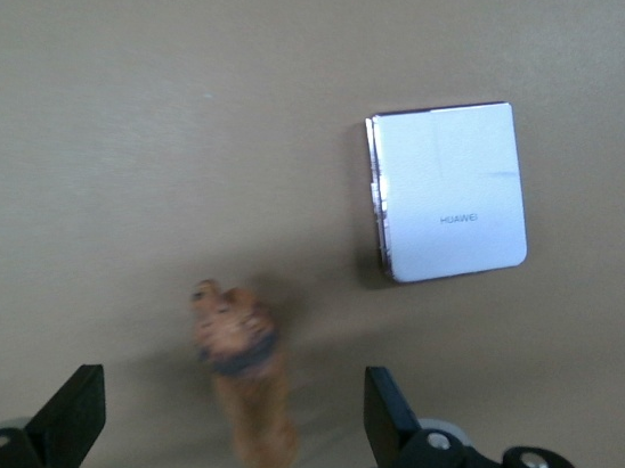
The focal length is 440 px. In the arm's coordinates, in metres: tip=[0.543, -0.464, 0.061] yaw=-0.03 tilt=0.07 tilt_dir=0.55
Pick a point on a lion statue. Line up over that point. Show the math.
Lion statue: pixel (243, 388)
Where the gripper would land: (236, 360)
Offset right in the picture ≈ 0.002 m
Offset up in the picture ≈ -0.015 m
Picture right, in the arm's axes = (cos(yaw), sin(yaw)) = (cos(-0.03), sin(-0.03)) = (1.000, -0.030)
Picture up, in the arm's axes = (-sin(yaw), cos(yaw)) = (0.030, 1.000)
Move = offset right × picture right + offset up × picture up = 0.002 × (1.000, -0.030) + (-0.015) × (0.030, 1.000) = (0.002, -0.015) m
Target = tip + move = (0.543, -0.464) + (0.002, -0.015) = (0.545, -0.479) m
Length of the move = √(0.002² + (-0.015)²) = 0.015 m
Lined up before moving (within 0.02 m)? 0.015 < 0.02, so yes
